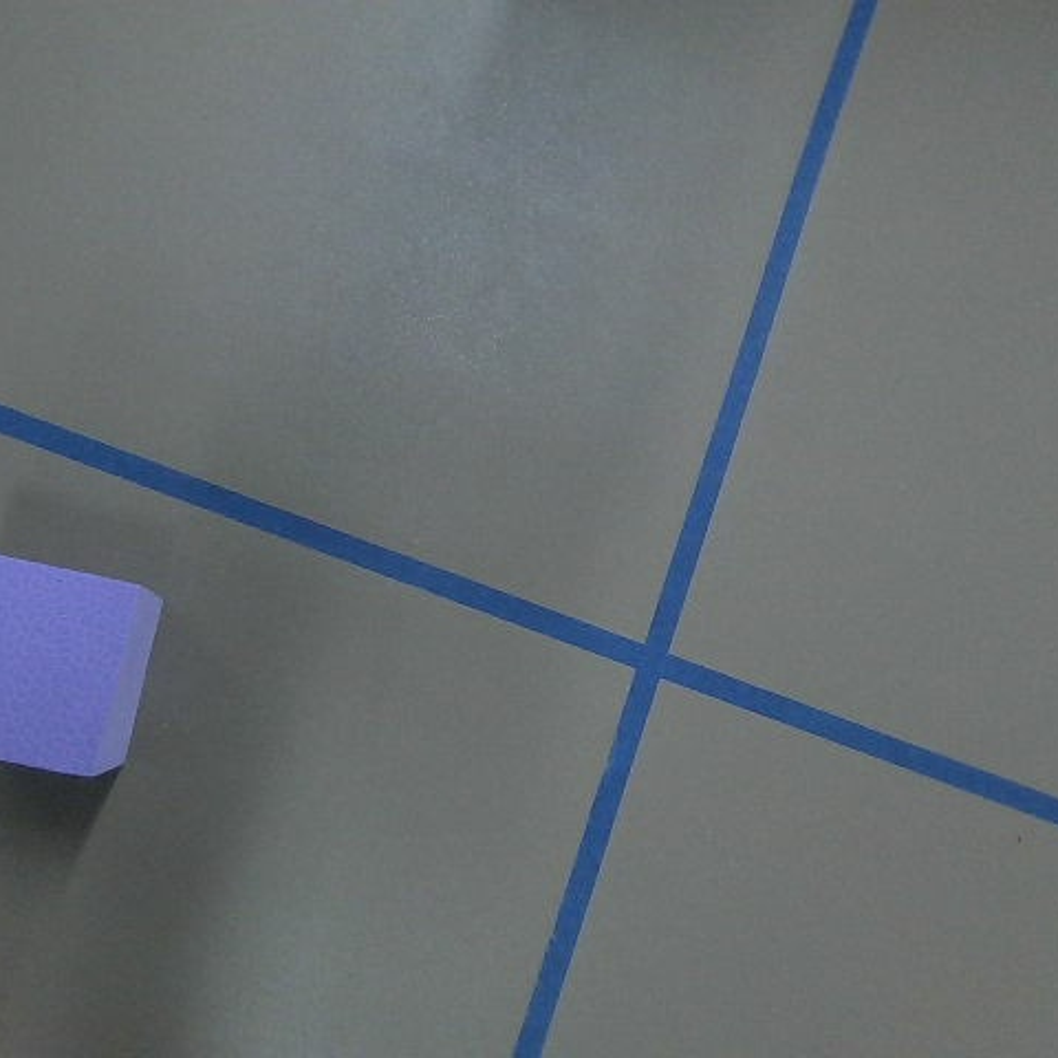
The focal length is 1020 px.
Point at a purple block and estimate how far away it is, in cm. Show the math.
Position in the image: (31, 655)
Edge pixels: (8, 762), (51, 566)
Apparent size = √((51 - 8)² + (762 - 566)²) = 201 px
Real size ≈ 6.0 cm
Distance = focal length · real size / apparent size = 1020 · 6.0 / 201 = 30.4 cm
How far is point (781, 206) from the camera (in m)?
0.430
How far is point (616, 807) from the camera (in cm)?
38.8
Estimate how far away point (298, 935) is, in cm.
36.8
